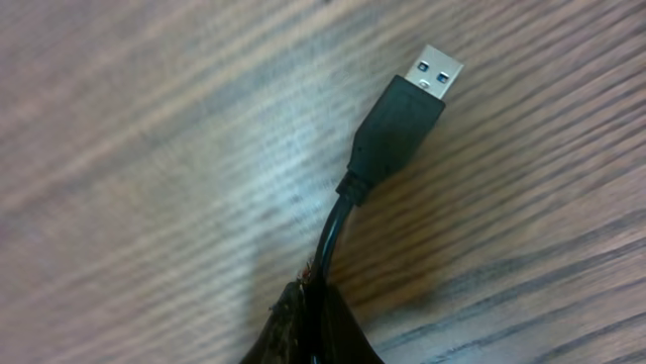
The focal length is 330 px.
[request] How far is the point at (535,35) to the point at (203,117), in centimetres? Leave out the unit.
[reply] 10.0
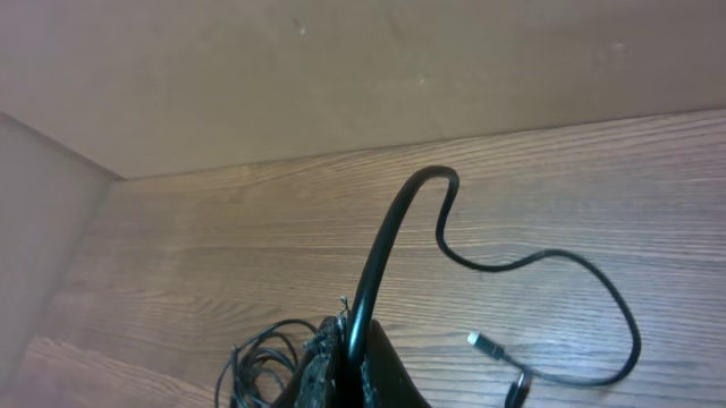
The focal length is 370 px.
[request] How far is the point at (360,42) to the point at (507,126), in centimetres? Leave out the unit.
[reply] 21.7
